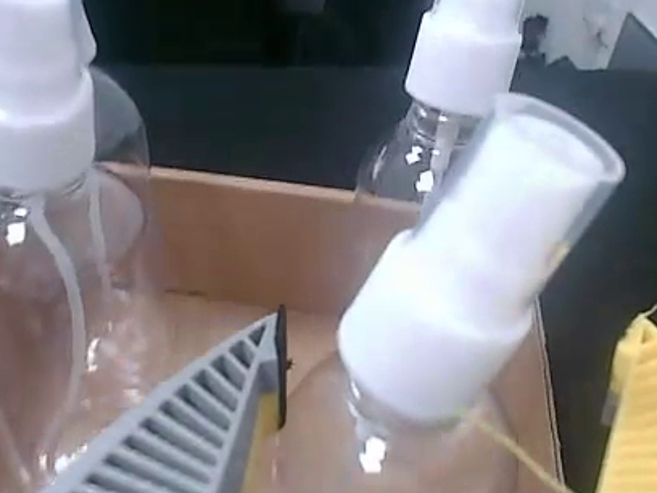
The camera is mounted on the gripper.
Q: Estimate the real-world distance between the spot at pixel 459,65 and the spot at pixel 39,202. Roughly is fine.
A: 9 cm
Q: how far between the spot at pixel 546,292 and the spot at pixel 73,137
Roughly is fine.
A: 21 cm
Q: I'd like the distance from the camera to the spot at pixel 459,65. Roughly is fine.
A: 16 cm
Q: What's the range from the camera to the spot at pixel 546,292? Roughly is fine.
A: 30 cm
